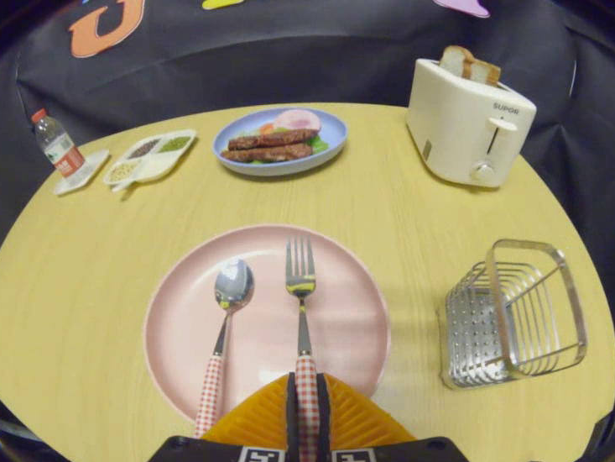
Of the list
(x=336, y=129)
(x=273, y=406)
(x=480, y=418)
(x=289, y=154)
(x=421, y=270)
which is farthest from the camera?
(x=336, y=129)

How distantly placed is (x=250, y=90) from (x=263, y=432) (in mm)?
741

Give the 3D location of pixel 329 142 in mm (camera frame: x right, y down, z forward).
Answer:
(32, -156, 392)

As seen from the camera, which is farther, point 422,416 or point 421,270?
point 421,270

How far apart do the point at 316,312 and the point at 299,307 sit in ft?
0.050

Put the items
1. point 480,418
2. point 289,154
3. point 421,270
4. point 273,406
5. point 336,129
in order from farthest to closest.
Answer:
point 336,129 → point 289,154 → point 421,270 → point 480,418 → point 273,406

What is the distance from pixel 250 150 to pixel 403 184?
20.9 centimetres

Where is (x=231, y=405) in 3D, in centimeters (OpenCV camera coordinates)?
(-5.8, 14.2, 15.0)

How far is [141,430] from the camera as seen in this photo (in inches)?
5.02

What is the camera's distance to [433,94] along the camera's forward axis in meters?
0.283

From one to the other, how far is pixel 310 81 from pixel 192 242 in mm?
557

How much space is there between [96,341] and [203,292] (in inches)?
5.64

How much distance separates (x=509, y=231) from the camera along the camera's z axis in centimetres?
27.0

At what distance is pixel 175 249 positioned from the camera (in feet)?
0.881

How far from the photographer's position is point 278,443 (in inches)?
2.50

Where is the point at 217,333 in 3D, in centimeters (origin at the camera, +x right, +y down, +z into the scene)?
(-7.4, 9.3, 19.5)

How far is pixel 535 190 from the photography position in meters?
0.341

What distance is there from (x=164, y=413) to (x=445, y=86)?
471 millimetres

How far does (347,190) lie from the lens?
1.056ft

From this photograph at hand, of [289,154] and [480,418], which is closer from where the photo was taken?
[480,418]

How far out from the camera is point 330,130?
1.344ft

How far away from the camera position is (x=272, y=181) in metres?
0.341

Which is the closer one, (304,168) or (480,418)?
(480,418)
